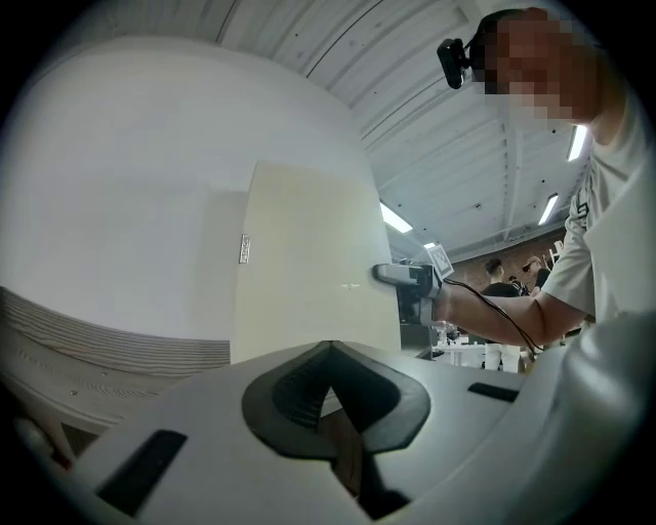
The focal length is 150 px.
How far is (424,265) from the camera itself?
25.9 centimetres

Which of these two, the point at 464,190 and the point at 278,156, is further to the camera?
the point at 464,190

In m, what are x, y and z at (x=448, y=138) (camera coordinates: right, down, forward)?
(1.269, -1.304, 1.127)

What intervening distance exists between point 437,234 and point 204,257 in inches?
160.47

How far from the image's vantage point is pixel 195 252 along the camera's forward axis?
19.9 centimetres

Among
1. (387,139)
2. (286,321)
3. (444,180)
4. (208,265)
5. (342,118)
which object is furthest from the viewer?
(444,180)

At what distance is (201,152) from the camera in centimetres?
22.6

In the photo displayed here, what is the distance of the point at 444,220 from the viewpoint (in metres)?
2.634

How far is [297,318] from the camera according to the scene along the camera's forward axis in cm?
18.7

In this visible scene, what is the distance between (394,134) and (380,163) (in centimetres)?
37.0

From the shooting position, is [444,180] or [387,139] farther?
[444,180]

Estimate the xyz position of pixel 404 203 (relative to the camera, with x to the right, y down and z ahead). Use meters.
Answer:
(1.207, -0.931, 2.235)

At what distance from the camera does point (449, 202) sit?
2112mm

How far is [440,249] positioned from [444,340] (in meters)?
2.258

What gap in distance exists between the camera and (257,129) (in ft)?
1.083

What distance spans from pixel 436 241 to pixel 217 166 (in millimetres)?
4463

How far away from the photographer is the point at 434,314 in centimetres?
26.0

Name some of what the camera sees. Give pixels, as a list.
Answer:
- small tag (245,248)
